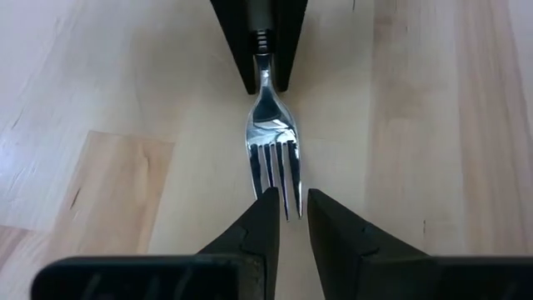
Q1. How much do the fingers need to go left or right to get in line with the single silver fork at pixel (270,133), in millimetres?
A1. 10 mm to the left.

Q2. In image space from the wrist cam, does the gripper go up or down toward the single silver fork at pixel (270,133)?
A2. Up.

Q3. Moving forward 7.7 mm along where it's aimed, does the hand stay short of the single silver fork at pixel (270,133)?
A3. Yes.

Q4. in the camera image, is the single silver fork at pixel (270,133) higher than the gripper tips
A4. Yes.

